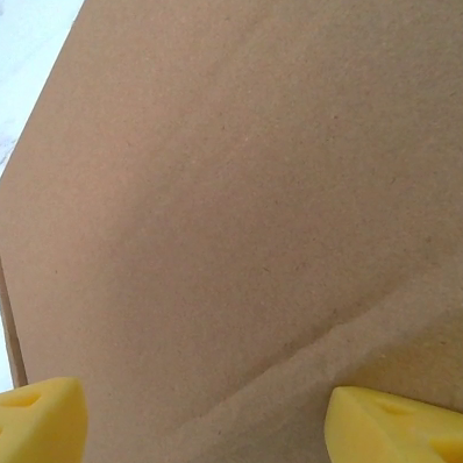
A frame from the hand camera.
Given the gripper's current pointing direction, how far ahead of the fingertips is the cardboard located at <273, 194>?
34mm
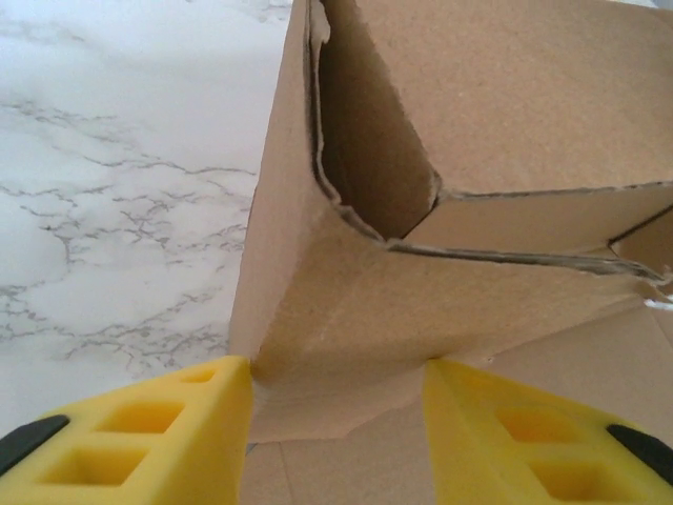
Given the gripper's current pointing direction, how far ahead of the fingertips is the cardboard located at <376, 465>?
44mm
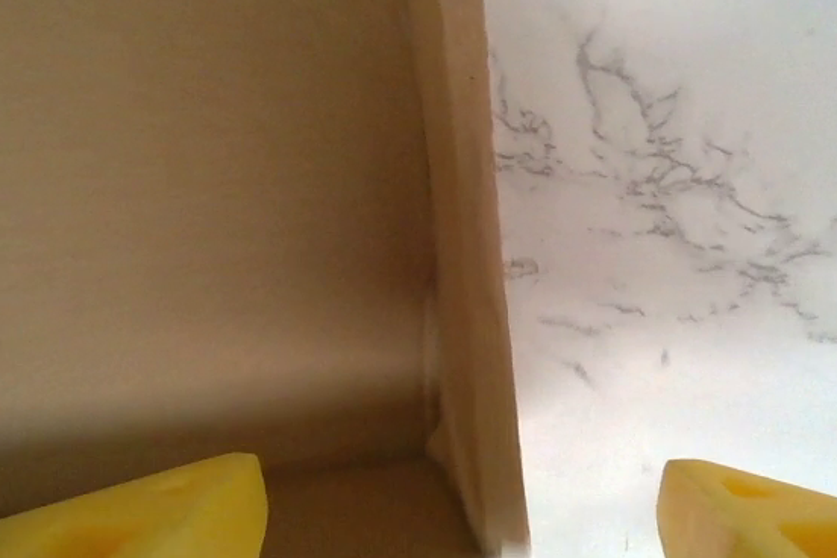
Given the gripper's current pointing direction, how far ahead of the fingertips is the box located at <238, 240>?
64mm
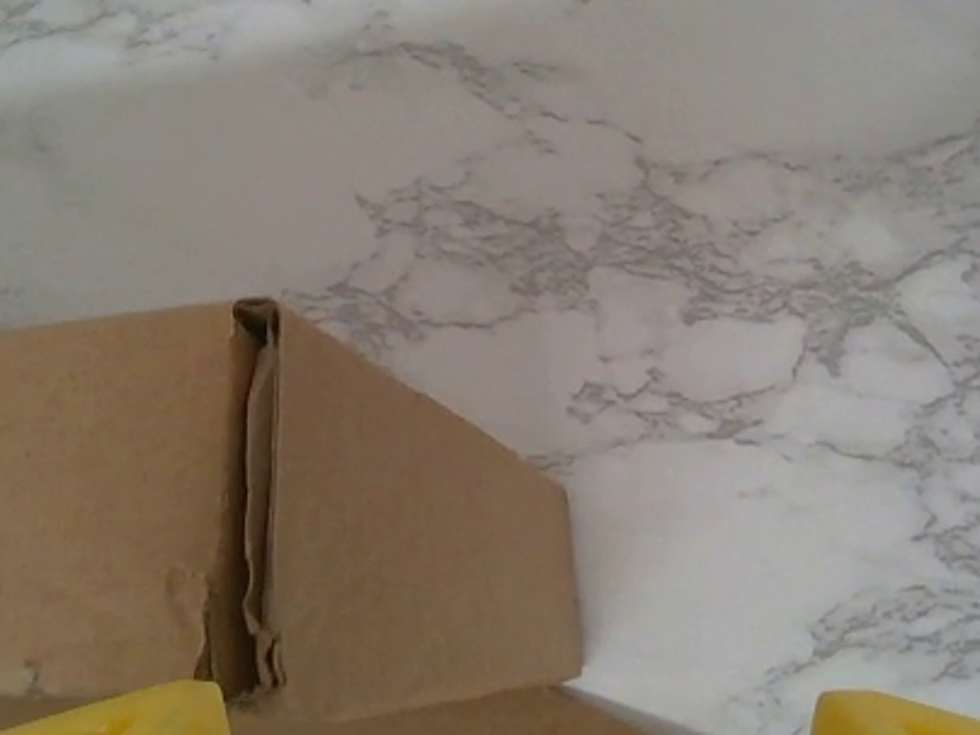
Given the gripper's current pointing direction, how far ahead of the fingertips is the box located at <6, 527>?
30mm
